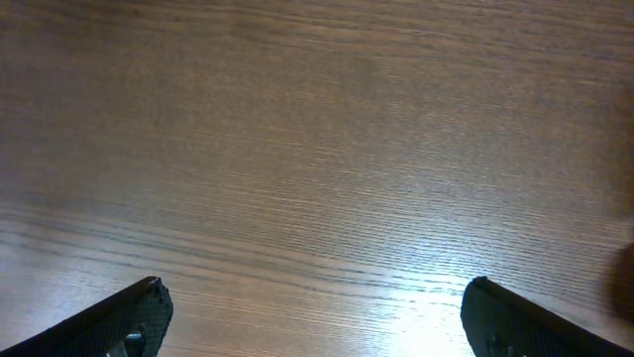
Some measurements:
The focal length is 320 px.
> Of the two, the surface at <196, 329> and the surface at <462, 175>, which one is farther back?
surface at <196, 329>
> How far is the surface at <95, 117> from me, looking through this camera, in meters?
0.215
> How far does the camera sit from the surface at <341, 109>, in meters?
0.207
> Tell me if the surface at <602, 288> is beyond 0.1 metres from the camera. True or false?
True.
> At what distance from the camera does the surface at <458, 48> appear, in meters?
0.196
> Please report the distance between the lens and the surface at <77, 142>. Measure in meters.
0.220
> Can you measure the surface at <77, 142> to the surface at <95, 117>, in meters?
0.023
